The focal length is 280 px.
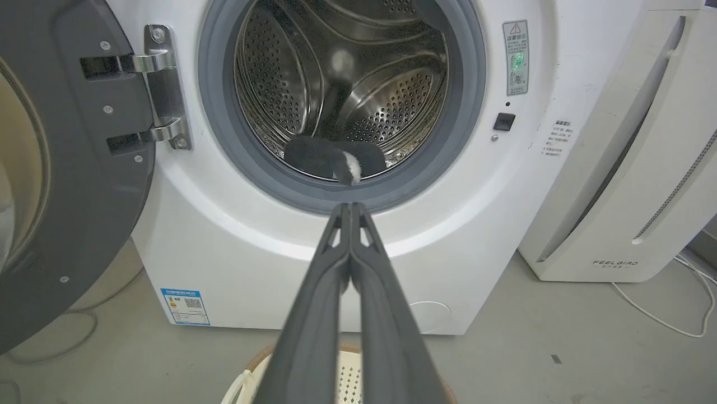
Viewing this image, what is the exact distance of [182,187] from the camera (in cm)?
37.2

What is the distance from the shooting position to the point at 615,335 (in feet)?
2.152

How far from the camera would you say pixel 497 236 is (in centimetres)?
43.1

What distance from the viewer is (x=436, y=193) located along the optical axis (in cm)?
40.8

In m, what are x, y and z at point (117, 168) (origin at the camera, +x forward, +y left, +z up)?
(0.281, 0.251, 0.029)

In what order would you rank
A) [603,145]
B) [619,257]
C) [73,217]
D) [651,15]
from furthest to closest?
1. [619,257]
2. [603,145]
3. [651,15]
4. [73,217]

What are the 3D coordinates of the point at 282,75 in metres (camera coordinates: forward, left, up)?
(0.679, 0.183, 0.299)

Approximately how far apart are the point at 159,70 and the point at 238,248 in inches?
10.24

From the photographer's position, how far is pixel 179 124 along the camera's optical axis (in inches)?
13.03

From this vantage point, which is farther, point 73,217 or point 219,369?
point 219,369

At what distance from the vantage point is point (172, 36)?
11.26 inches

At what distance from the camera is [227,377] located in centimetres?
49.6

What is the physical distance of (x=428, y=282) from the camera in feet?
1.587

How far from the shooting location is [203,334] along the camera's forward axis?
0.557 metres

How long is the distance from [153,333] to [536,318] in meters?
0.885

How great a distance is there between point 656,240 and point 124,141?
3.698 ft

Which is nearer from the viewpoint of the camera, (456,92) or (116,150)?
(116,150)

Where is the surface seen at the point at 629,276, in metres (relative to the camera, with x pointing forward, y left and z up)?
(0.771, -0.809, -0.239)

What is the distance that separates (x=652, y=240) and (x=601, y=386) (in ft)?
1.335

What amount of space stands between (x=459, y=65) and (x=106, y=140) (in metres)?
0.389

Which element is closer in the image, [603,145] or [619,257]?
[603,145]

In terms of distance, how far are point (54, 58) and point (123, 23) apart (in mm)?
83

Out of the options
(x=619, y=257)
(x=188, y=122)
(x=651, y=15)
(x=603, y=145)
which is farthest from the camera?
(x=619, y=257)
